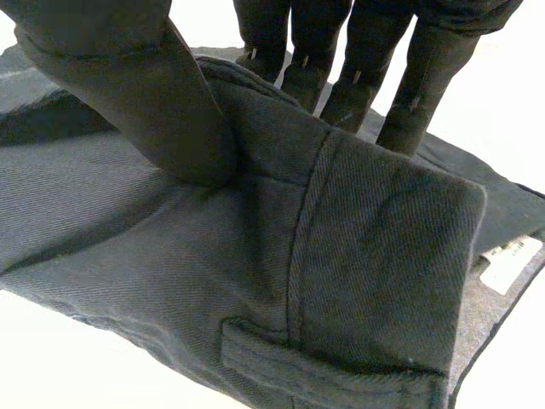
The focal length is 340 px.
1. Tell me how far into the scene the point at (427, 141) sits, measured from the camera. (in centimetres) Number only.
34.1
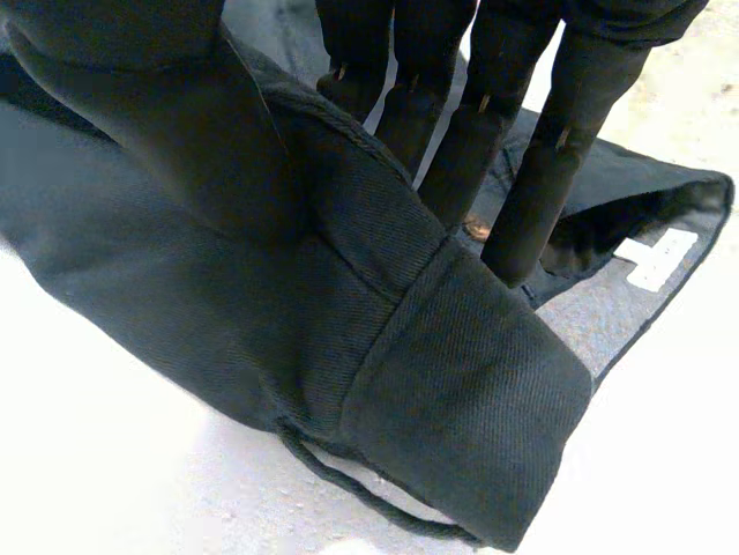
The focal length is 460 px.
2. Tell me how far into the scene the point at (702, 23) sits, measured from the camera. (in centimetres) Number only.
50.8
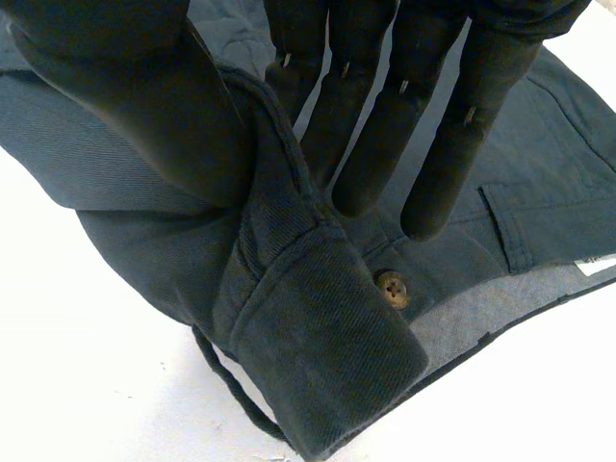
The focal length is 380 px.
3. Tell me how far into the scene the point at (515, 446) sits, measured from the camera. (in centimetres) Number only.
19.3
